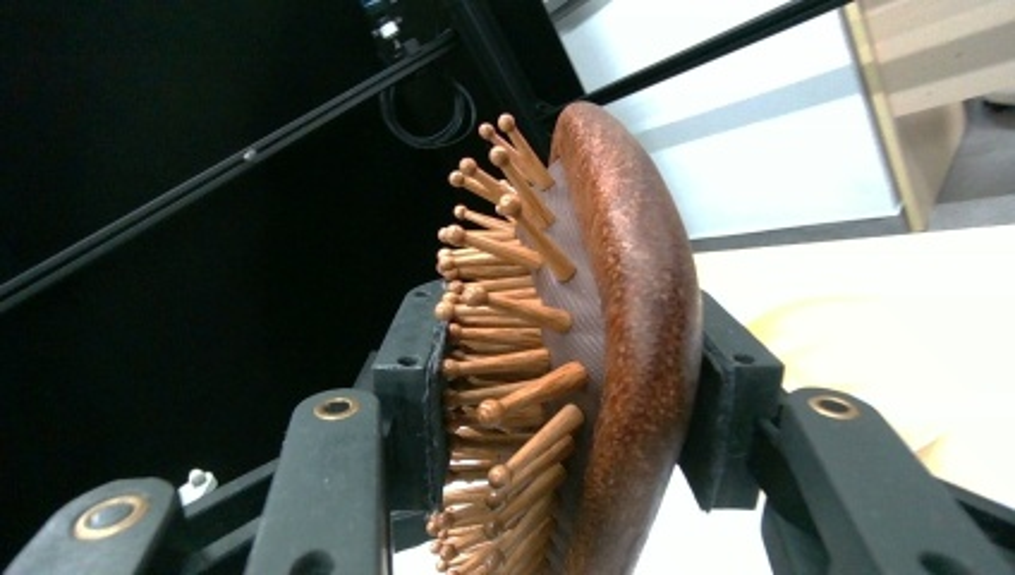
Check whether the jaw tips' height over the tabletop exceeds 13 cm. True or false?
true
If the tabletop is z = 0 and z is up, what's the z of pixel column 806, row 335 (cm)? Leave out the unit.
0.0
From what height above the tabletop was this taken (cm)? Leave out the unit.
25.7
